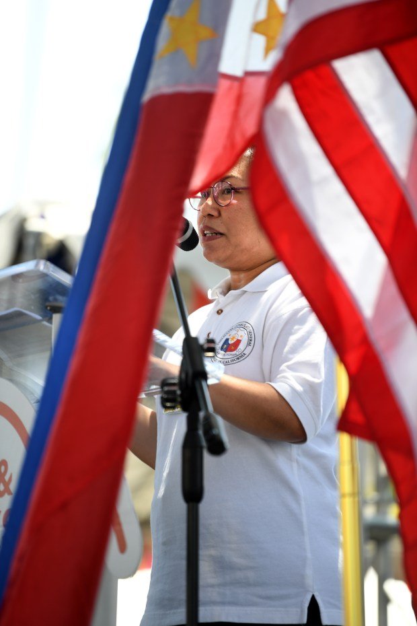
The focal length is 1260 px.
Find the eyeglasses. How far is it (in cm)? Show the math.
Location: (217, 194)
Endpoints: (189, 202), (249, 187)
Apparent size = sqrt((249 - 189)**2 + (202 - 187)**2) = 62 px
True size ~ 10.1 cm
Distance from the camera = focal length * true size / apparent size = 1260 * 10.1 / 62 = 205.3 cm
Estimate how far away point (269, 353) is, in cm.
188.9
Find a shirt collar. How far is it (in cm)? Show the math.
Location: (253, 284)
Endpoints: (208, 295), (287, 270)
Apparent size = sqrt((287 - 208)**2 + (295 - 270)**2) = 83 px
True size ~ 13.2 cm
Distance from the camera = focal length * true size / apparent size = 1260 * 13.2 / 83 = 200.4 cm
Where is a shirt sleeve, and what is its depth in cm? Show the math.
Location: (300, 366)
Endpoints: (287, 312), (318, 431)
Apparent size = sqrt((318 - 287)**2 + (431 - 312)**2) = 123 px
True size ~ 18.2 cm
Distance from the camera = focal length * true size / apparent size = 1260 * 18.2 / 123 = 186.4 cm
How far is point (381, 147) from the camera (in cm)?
165.0
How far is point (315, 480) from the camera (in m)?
1.86
